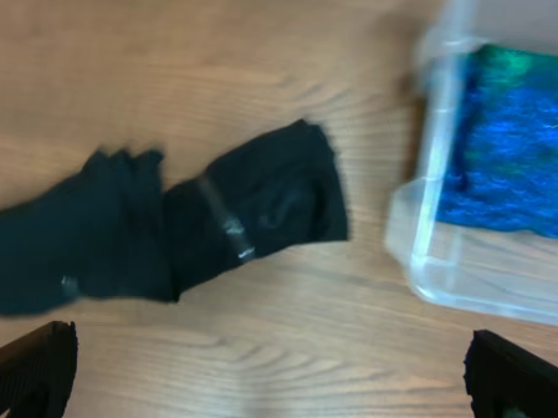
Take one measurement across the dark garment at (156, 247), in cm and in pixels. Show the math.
True span ≈ 14.9 cm
Endpoints: (142, 155), (165, 300)
Span in the image = sqrt((165 - 142)^2 + (300 - 155)^2) = 147 px
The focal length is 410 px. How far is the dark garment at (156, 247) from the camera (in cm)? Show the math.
Distance from the camera = focal length * true span / span in the image = 410 * 14.9 / 147 = 41.6 cm
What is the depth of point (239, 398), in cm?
42.5
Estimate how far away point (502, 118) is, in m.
0.356
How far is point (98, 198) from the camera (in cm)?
39.2
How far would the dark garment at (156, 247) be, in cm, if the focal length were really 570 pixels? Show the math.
Distance from the camera = focal length * true span / span in the image = 570 * 14.9 / 147 = 57.8 cm
